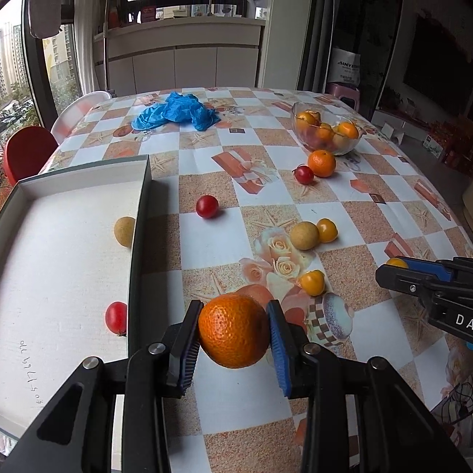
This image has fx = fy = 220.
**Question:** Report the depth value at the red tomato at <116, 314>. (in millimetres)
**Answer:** 135 mm

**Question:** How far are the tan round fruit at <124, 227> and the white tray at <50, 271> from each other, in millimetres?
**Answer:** 94 mm

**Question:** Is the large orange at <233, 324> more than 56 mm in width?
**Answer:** no

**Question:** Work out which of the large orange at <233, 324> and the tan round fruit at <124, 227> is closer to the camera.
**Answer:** the large orange

